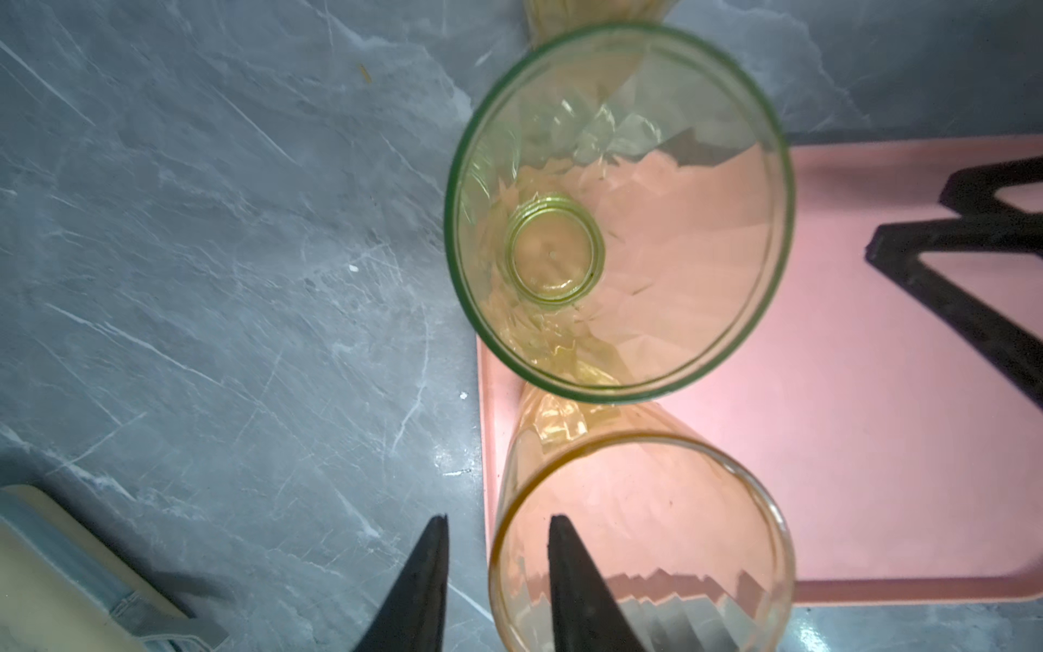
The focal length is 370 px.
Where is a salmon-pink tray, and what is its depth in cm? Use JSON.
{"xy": [888, 438], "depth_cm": 23.5}
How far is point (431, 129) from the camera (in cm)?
22.1
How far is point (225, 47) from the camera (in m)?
0.22
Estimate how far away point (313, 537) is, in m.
0.26
